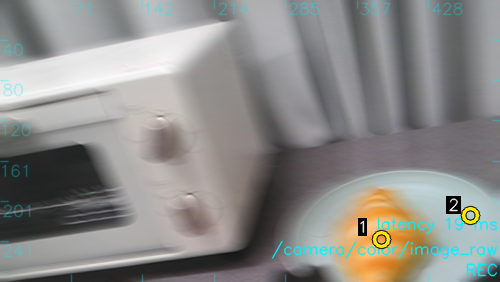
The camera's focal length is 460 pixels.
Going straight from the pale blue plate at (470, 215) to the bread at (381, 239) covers 11.2 centimetres.
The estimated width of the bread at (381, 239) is 7.6 centimetres.
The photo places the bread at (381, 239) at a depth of 38.1 centimetres.
